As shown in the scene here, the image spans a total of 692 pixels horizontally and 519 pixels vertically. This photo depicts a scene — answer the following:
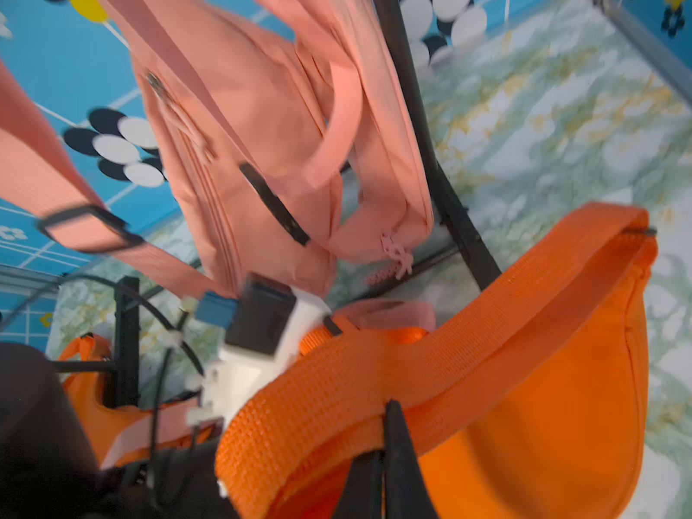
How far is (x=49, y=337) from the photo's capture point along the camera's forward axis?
2.069 ft

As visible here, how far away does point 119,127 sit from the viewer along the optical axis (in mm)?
477

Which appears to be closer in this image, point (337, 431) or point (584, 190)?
point (337, 431)

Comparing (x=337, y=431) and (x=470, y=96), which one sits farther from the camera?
(x=470, y=96)

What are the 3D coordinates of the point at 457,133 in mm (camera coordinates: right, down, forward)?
(151, -158, 375)

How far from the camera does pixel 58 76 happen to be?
41.0 centimetres

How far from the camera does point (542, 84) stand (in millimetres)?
344

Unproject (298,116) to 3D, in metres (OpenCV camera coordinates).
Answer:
(-0.045, -0.130, 0.284)

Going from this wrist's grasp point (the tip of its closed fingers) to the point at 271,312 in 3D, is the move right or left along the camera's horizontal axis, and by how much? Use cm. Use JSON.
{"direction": "left", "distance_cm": 4.8}

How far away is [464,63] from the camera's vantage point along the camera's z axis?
404mm

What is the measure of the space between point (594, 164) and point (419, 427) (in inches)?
13.78

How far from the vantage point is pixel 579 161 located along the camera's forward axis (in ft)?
0.984

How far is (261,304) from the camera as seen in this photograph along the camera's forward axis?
0.155 m

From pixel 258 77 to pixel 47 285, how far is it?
748 mm

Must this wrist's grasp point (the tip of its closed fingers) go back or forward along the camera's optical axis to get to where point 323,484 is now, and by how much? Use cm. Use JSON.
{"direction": "back", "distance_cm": 1.8}

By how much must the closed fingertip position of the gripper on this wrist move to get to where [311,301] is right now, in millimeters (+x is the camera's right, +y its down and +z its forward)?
(-29, -27, 73)

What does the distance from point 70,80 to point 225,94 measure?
319mm

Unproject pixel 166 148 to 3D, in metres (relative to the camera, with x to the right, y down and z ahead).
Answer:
(-0.159, -0.093, 0.273)

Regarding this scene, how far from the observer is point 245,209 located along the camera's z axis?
30.3cm

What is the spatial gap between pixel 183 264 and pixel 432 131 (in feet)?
1.134

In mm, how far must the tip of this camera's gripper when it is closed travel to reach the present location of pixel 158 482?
135

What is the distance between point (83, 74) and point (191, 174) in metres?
0.279

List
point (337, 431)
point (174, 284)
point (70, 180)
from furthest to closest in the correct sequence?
point (174, 284) > point (70, 180) > point (337, 431)

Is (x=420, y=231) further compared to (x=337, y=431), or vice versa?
(x=420, y=231)

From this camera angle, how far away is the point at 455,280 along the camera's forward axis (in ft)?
1.055

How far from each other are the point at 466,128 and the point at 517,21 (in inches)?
6.90

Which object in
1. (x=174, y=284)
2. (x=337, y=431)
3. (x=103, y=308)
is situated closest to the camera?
(x=337, y=431)
